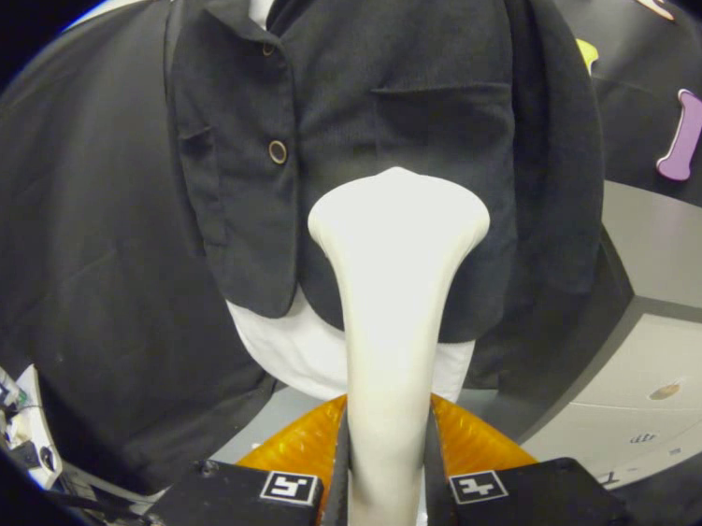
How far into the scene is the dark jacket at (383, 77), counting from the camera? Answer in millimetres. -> 167 millimetres
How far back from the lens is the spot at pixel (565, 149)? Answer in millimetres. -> 161 millimetres
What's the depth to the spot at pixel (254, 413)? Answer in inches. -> 36.6 inches
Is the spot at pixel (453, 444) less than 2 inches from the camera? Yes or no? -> No
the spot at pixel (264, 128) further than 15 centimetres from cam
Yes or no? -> Yes
